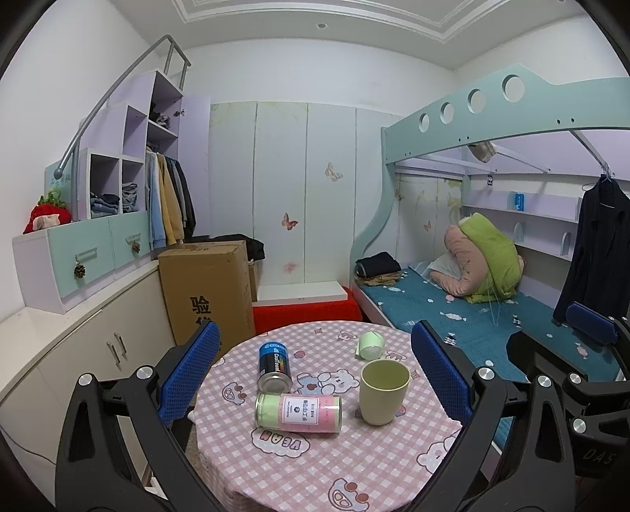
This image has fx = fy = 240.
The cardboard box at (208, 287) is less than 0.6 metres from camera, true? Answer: No.
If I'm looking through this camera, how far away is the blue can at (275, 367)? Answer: Around 0.412 metres.
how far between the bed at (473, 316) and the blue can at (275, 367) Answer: Around 1.289 metres.
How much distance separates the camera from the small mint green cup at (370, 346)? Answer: Around 0.506 metres.
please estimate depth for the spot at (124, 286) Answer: Around 0.765 metres.
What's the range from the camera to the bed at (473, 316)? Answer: Around 1.187 metres.
